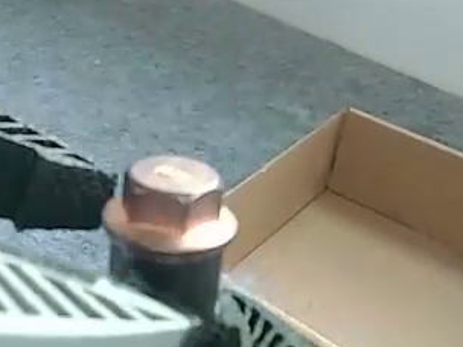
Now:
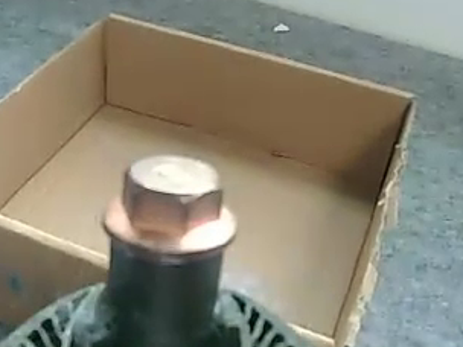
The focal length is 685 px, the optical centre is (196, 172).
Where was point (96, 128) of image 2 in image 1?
[316, 211]
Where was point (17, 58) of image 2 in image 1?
[244, 131]
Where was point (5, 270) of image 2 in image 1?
hidden
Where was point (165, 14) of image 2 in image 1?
[385, 107]
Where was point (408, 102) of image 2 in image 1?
out of view
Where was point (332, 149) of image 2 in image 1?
out of view
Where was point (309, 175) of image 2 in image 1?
out of view
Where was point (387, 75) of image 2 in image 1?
out of view
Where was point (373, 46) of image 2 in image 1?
out of view
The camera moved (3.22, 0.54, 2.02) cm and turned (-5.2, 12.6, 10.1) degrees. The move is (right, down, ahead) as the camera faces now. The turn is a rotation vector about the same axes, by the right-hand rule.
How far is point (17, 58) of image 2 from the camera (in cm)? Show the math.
Same point in image 1: (244, 131)
Lens distortion: small
Without the rotation = (244, 131) rotated by (5.2, -12.6, -10.1) degrees = (79, 73)
Parallax in x = 79 - 17 = 62 px
Pixels from centre = 79 - 196 = -117 px
Depth = (focal length * move right - pixels from centre * move ahead) / parallax = (685 * 3.22 - (-117) * 2.02) / 62 = (2205.7 - (-236.34)) / 62 = 2442.04 / 62 = 39.4 cm
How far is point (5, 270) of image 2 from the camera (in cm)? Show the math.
Same point in image 1: hidden, so can't triangulate
Depth ≈ 22.7 cm
